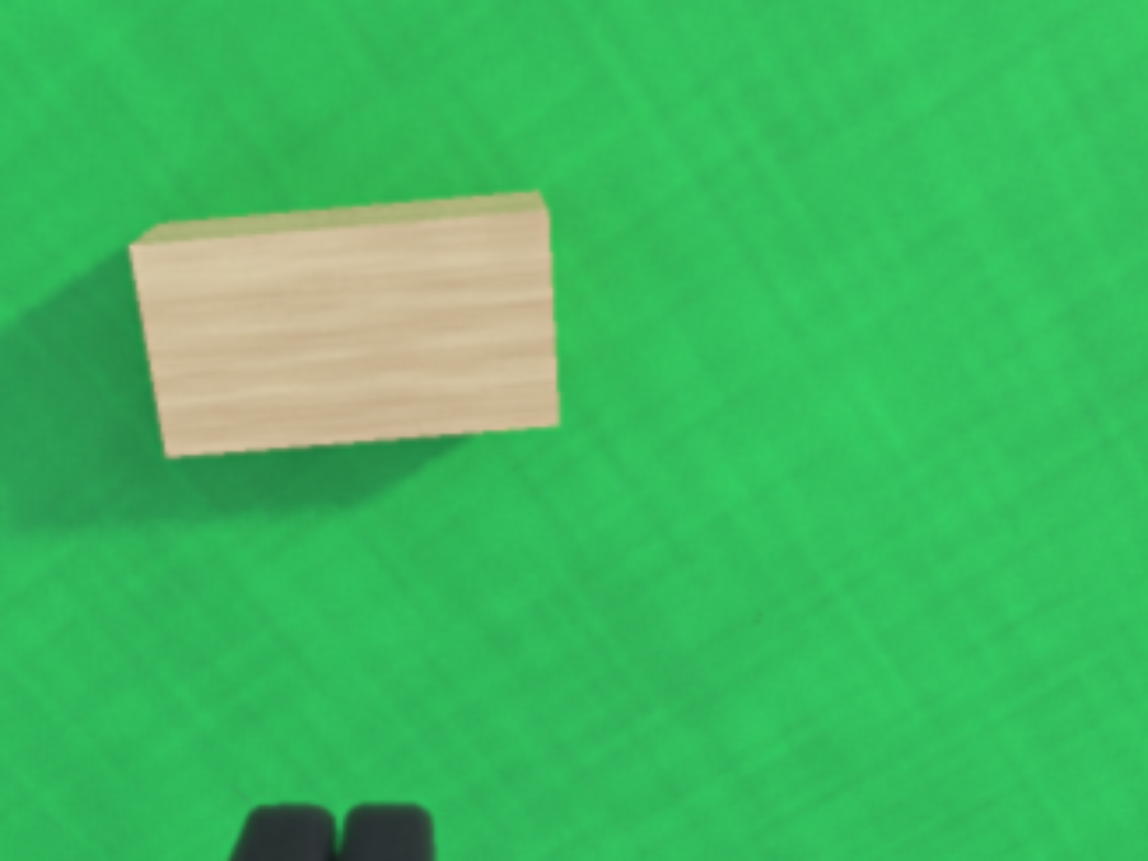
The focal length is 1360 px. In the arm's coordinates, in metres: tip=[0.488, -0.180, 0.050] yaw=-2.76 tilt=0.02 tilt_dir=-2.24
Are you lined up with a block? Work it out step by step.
Block: pixel (351, 323)
Where the gripper would land: (384, 495)
Error right in the image ≈ -0.002 m
Error up in the image ≈ 0.025 m
Image right, in the arm's axes = (cos(yaw), sin(yaw)) = (cos(-2.76), sin(-2.76)) = (-0.928, -0.372)
Image up, in the arm's axes = (-sin(yaw), cos(yaw)) = (0.372, -0.928)
Move = error right × image right + error up × image up = -0.002 × (-0.928, -0.372) + 0.025 × (0.372, -0.928) = (0.011, -0.022) m
New position = tip + move = (0.488, -0.180) + (0.011, -0.022) = (0.499, -0.202) m
Distance to move = √(0.011² + (-0.022)²) = 0.025 m
Lined up (within 0.02 m)? 0.025 ≥ 0.02, so no
